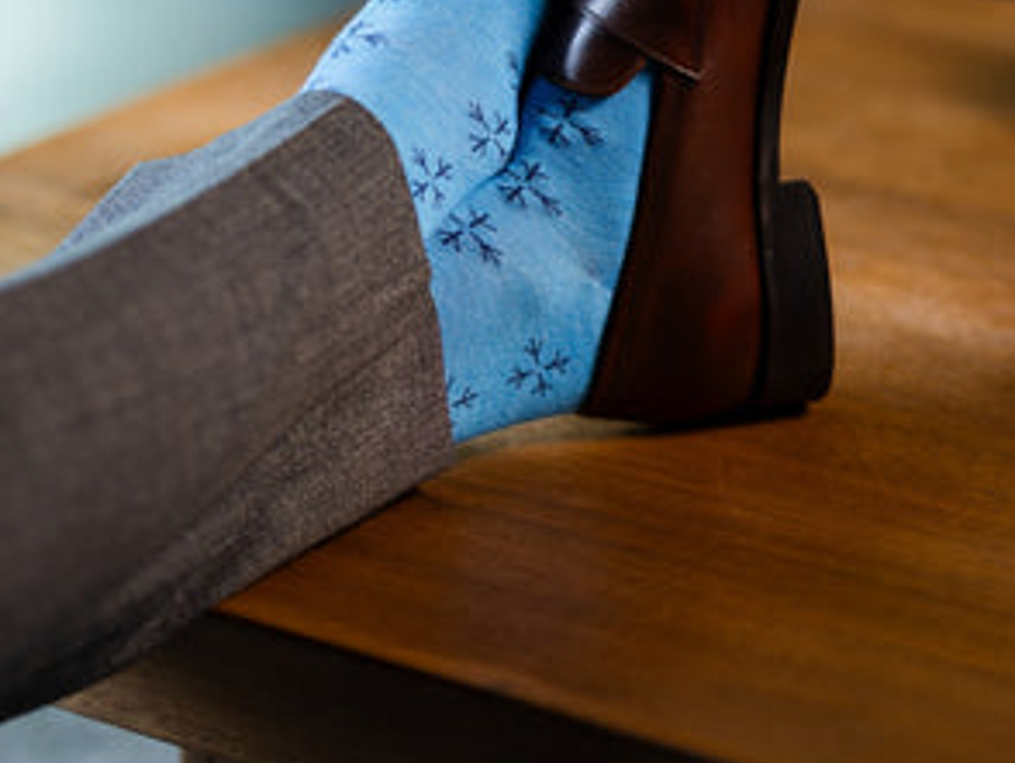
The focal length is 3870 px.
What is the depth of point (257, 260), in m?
1.191
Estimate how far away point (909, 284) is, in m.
1.427
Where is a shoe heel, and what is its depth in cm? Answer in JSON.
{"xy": [795, 305], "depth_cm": 132.2}
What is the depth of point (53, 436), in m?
1.128
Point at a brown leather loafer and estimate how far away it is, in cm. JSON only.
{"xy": [709, 67], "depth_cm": 132.1}
